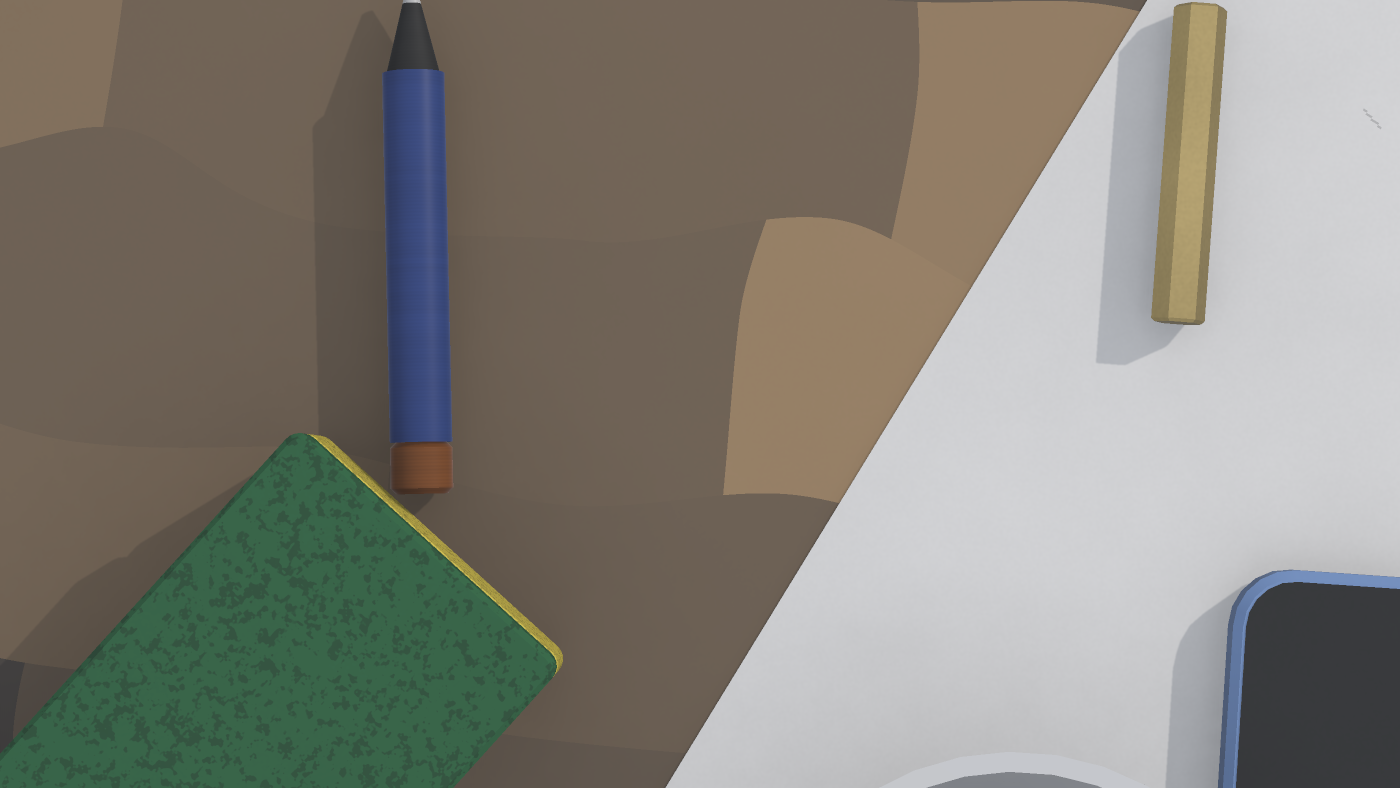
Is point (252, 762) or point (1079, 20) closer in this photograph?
point (252, 762)

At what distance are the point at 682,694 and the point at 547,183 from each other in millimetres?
96

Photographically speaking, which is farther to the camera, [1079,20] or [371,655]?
[1079,20]

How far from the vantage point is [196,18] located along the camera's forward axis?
1.698ft

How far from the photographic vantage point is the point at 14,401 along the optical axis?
515mm

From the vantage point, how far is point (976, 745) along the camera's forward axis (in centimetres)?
51.2

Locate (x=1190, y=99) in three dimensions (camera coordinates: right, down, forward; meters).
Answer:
(0.088, -0.053, 0.508)

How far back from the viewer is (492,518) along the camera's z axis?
0.514m

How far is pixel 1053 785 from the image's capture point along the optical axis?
1.464 feet

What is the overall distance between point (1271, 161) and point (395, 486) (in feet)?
0.553

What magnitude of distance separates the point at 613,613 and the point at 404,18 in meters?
0.113

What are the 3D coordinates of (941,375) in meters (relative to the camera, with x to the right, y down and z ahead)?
(0.044, -0.003, 0.514)

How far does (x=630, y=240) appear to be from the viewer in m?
0.516

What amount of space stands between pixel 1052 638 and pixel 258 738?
142 millimetres

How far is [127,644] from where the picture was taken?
0.486 meters

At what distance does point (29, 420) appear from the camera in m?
0.515

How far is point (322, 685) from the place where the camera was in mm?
486

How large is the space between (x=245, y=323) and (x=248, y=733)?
77 millimetres

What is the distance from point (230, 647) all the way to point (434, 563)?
3.8 centimetres

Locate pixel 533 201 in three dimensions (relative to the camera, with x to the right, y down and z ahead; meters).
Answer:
(-0.030, -0.035, 0.516)
